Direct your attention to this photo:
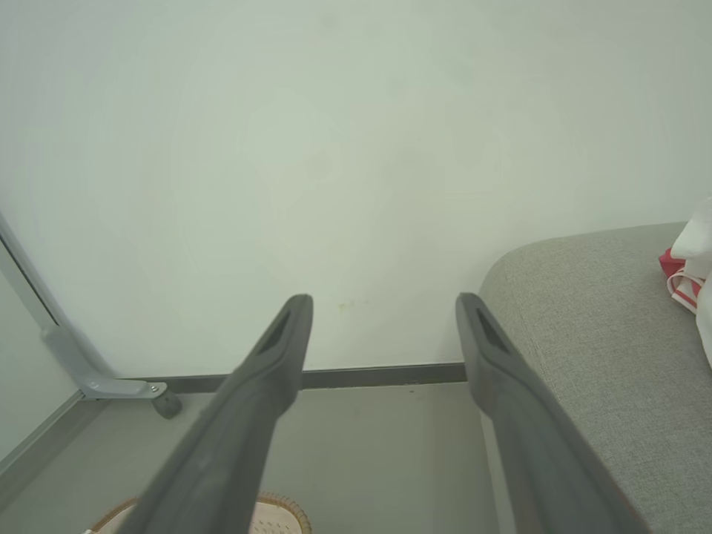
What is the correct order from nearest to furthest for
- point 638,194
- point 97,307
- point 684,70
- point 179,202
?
point 684,70 < point 638,194 < point 179,202 < point 97,307

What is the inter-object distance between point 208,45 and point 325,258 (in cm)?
34.2

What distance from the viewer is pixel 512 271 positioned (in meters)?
0.438

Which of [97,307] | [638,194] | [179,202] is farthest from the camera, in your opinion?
[97,307]

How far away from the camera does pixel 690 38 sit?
39.5cm

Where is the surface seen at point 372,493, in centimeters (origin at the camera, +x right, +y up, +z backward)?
(2.6, -36.4, -55.3)

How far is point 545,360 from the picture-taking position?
0.982 feet

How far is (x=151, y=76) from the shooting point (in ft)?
1.874

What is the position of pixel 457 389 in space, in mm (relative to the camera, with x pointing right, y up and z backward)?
(207, -248, -697)

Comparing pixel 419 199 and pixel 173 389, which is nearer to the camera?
pixel 419 199

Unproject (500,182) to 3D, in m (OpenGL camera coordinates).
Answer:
(0.216, 0.127, -0.525)

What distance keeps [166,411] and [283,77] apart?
27.77 inches

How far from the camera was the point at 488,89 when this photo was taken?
0.476 metres

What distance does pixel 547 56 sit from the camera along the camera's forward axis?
444mm

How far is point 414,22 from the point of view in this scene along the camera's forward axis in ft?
1.523

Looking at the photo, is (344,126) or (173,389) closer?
(344,126)

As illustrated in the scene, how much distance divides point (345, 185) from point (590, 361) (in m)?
0.426

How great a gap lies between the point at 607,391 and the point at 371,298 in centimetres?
45.4

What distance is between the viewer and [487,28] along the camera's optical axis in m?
0.448

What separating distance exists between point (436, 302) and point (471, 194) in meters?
0.203

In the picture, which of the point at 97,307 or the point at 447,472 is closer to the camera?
the point at 447,472

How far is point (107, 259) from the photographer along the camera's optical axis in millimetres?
745

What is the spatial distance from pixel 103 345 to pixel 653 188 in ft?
3.645
